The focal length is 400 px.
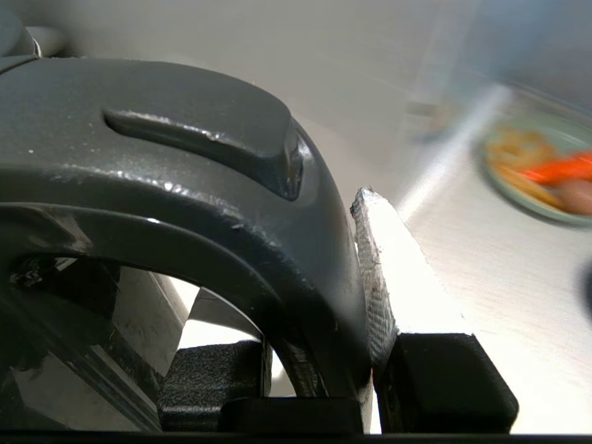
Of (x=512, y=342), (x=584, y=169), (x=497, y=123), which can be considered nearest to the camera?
(x=512, y=342)

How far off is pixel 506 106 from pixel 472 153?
0.102 m

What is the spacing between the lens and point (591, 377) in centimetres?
39.1

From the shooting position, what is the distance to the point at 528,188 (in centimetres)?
50.8

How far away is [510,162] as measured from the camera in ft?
1.756

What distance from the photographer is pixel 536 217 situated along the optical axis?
0.516 metres

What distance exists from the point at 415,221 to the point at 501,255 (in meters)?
0.104

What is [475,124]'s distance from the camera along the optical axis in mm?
628

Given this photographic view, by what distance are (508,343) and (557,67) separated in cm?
37.3

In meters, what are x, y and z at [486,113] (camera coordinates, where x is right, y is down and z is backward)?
(0.293, -0.167, -0.629)

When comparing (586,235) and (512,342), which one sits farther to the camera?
(586,235)

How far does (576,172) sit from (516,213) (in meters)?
0.083

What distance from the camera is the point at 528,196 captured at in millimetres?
502

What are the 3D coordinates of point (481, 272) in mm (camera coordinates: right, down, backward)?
(207, 56, -454)

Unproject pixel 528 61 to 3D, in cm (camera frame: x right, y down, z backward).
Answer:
(32.4, -22.3, -57.4)

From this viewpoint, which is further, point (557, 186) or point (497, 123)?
point (497, 123)

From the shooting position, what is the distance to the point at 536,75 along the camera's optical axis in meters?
0.568

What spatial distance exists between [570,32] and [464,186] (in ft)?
0.733

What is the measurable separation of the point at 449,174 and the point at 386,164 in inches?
3.84

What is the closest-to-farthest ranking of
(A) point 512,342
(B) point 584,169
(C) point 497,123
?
(A) point 512,342
(B) point 584,169
(C) point 497,123

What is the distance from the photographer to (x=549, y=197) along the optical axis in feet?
1.658

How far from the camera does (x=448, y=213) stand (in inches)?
19.88
